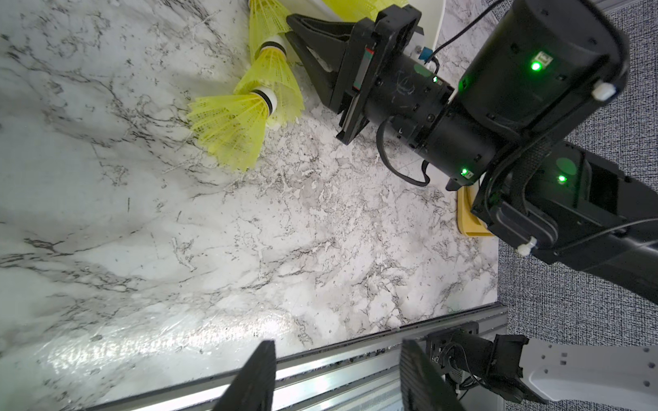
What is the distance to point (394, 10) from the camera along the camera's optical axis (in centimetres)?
19.2

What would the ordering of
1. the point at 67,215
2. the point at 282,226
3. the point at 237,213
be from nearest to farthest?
the point at 67,215
the point at 237,213
the point at 282,226

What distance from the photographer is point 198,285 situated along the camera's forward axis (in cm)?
24.0

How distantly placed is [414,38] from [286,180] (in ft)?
0.571

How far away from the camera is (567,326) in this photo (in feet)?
2.115

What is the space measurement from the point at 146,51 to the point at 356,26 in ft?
0.547

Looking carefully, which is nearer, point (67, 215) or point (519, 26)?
point (519, 26)

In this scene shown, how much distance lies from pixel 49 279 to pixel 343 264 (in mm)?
265

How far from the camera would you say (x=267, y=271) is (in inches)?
11.10

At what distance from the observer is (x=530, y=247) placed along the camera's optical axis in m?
0.183

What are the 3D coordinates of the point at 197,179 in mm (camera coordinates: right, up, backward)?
(-115, 22, -239)

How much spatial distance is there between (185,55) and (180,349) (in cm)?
23.5

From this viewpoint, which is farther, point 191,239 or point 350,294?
point 350,294

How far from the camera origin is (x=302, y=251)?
309mm

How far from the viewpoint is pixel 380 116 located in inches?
8.28

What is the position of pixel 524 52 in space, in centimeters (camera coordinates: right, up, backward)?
(10.0, 7.3, -13.5)

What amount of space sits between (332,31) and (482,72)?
11.9 centimetres

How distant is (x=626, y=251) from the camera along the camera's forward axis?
16.7cm

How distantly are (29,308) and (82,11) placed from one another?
19.1 cm

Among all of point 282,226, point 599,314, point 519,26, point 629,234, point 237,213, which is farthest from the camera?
point 599,314

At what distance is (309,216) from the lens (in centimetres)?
31.6

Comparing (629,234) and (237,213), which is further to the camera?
(237,213)

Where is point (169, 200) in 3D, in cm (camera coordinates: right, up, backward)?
(-13.2, 0.4, -22.6)
